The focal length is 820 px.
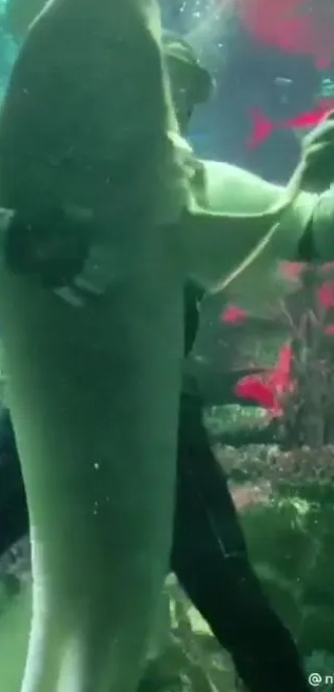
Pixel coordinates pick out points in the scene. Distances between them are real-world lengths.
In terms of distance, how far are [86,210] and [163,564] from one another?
20.0 inches

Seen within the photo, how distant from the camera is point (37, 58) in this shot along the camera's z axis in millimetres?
1062

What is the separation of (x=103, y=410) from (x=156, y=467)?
11 cm

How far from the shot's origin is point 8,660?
1.18m

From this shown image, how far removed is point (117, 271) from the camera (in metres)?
1.12

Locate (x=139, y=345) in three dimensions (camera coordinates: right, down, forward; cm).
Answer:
(-4, 0, 113)

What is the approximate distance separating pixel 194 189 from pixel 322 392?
360 mm

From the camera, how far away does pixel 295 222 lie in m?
1.11

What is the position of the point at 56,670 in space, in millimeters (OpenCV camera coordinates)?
(-155, 456, 1154)

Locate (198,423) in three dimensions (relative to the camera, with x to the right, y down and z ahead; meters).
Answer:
(0.05, 0.11, 1.17)

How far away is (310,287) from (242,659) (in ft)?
1.81

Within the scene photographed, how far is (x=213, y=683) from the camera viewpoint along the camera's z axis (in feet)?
3.97

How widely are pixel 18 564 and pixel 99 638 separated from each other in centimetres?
15

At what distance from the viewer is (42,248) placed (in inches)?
43.0

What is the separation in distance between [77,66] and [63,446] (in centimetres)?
51

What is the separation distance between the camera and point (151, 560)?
1162 millimetres

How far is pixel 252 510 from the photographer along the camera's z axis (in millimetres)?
1205

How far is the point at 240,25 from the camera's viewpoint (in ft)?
3.96
